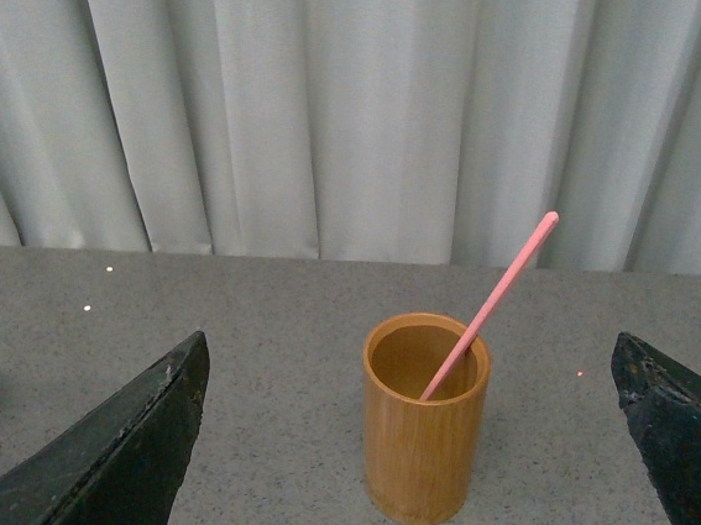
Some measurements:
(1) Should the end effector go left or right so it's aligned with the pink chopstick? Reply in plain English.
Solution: I'd say right.
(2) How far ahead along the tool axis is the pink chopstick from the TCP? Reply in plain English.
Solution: Approx. 0.187 m.
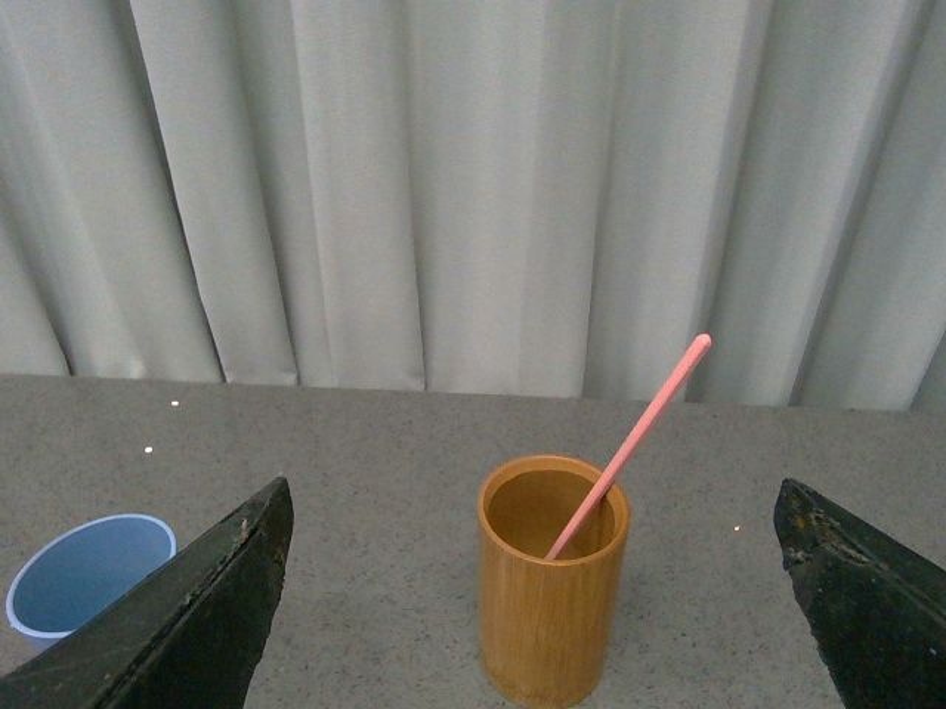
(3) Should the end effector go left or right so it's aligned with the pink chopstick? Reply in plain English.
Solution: I'd say right.
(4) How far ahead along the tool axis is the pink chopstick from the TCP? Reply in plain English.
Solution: Approx. 0.186 m.
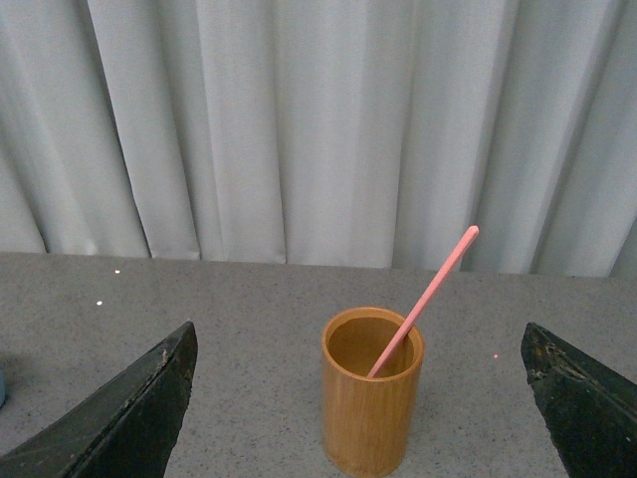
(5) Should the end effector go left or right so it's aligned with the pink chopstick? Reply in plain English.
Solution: I'd say right.
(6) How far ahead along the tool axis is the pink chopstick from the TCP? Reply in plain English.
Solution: Approx. 0.187 m.
